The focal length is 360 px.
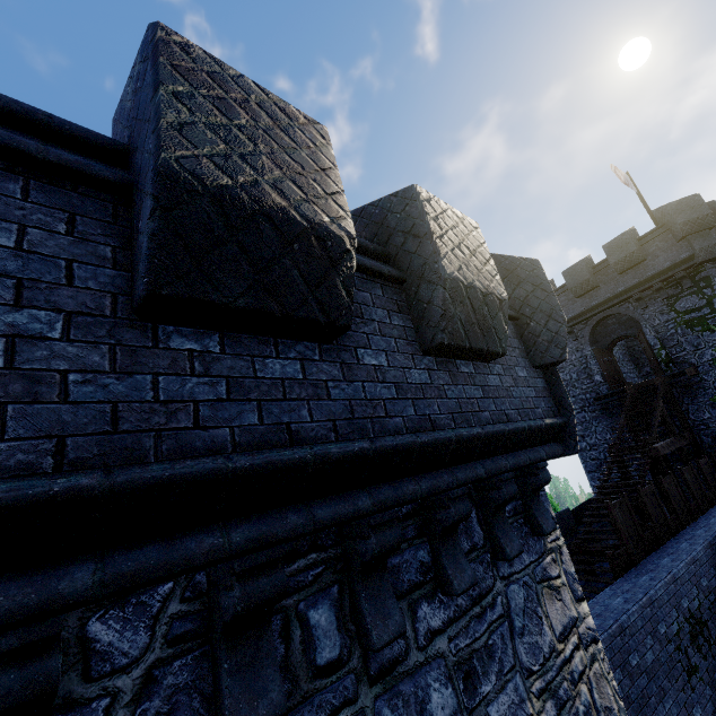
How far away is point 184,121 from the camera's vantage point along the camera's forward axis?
2004 millimetres

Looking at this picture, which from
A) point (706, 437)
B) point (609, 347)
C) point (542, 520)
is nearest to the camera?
point (542, 520)

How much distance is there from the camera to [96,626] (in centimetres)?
175

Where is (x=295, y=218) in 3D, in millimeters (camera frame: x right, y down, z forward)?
(-403, -902, 2337)

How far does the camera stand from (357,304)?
10.7ft

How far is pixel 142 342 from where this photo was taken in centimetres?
192

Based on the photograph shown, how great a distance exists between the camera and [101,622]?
176cm

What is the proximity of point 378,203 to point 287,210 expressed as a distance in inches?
87.3

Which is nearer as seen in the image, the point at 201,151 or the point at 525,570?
the point at 201,151

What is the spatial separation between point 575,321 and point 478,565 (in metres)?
22.3

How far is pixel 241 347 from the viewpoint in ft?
7.53

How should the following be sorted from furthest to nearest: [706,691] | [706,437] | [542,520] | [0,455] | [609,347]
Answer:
[609,347]
[706,437]
[706,691]
[542,520]
[0,455]

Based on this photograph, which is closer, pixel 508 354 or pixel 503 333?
pixel 503 333

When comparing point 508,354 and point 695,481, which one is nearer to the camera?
point 508,354

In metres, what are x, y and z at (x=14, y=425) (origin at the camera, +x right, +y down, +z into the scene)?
(-1.39, 0.27, 1.47)

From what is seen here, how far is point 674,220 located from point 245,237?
2253 centimetres

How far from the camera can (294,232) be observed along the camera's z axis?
233cm

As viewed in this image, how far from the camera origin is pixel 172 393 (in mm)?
1915

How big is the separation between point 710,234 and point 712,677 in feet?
57.8

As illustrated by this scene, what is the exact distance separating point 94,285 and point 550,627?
539cm

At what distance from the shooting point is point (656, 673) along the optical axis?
7.30 meters

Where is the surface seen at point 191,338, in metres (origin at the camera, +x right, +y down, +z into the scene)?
(-0.96, -0.11, 2.10)

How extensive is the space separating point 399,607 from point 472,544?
4.54ft
